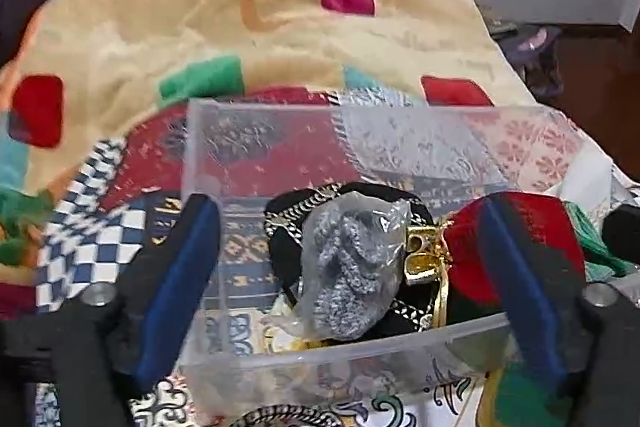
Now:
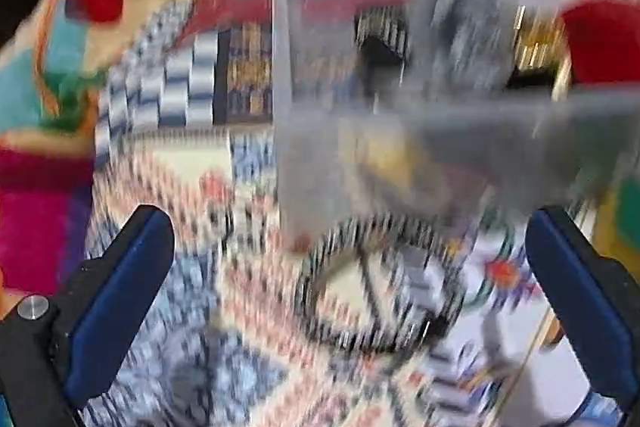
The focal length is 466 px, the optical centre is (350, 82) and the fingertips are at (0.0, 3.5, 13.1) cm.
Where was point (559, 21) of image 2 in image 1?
[443, 240]
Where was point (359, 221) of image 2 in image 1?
[264, 412]
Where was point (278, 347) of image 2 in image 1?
out of view
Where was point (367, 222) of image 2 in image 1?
[270, 412]
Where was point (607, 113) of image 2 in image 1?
[482, 330]
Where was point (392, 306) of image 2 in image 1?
out of view
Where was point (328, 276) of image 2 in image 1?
out of view
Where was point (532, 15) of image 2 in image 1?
[421, 232]
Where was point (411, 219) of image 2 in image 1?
[308, 408]
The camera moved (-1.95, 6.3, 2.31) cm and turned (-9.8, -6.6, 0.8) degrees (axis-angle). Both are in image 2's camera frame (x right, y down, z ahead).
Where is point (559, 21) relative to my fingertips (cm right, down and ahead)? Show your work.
In image 1: (443, 240)
Lens distortion: too large to triangulate
Estimated depth ≈ 18.2 cm
Right of the camera ≈ 8.8 cm
Down from the camera ≈ -2.6 cm
From the fingertips = (right, down, depth) - fingertips = (8.8, -2.6, 18.2) - (0.0, 3.5, 13.1) = (8.8, -6.1, 5.1) cm
Between the fingers? no
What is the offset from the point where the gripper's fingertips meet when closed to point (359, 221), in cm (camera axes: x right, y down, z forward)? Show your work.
In image 1: (264, 412)
Lens distortion: too large to triangulate
Estimated depth ≈ 17.0 cm
Right of the camera = (x - centre x) · depth / focal length = (359 - 350) · 17.0 / 466 = 0.3 cm
Down from the camera = (y - centre y) · depth / focal length = (221 - 82) · 17.0 / 466 = 5.1 cm
From the fingertips = (right, down, depth) - fingertips = (0.3, 5.1, 17.0) - (0.0, 3.5, 13.1) = (0.3, 1.6, 3.9) cm
Between the fingers? no
